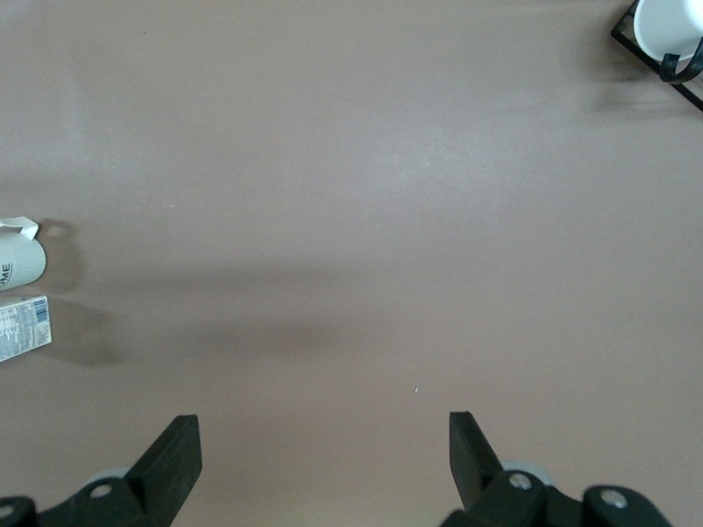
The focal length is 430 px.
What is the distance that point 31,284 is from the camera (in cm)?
61.9

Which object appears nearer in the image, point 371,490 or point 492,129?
point 492,129

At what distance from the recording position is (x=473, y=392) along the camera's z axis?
620 millimetres

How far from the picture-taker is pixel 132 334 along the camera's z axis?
62.5 centimetres

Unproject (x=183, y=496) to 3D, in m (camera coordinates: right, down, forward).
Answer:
(-0.055, 0.075, 0.137)

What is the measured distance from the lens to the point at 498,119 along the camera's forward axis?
0.565 meters

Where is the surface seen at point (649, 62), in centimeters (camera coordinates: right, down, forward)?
(37.6, -25.9, 53.6)

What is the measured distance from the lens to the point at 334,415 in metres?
0.633

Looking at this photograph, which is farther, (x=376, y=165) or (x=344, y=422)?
(x=344, y=422)

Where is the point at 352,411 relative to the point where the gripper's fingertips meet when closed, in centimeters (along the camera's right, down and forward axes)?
(0.7, 15.7, 46.7)

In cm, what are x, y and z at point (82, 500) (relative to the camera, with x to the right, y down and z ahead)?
(-6.4, 5.6, 10.0)

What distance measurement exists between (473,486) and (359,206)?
1.611 ft

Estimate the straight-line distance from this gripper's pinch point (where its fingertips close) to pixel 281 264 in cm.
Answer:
45.3

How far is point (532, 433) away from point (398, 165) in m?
0.438

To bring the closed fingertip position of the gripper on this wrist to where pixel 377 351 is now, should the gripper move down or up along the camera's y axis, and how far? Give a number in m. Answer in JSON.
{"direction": "down", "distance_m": 0.066}

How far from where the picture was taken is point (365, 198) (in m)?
0.586

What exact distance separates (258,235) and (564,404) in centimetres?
50.6

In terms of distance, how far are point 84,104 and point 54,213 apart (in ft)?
0.524

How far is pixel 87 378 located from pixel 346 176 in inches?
19.45

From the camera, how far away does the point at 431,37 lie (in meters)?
0.553

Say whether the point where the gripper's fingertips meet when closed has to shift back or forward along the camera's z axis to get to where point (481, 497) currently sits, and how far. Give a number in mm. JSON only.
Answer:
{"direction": "back", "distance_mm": 62}

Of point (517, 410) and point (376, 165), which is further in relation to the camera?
point (517, 410)

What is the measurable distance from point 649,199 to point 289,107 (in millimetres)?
504

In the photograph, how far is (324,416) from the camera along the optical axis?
2.078ft

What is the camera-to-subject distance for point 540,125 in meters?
0.564
